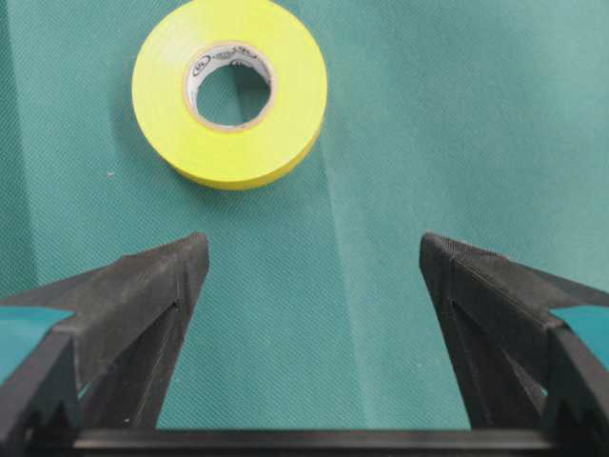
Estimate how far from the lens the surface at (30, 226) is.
Approx. 24.1 cm.
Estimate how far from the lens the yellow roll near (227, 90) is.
Approx. 25.0 cm.
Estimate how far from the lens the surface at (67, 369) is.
Approx. 9.3 cm.
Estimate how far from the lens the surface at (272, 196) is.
Approx. 24.4 cm.
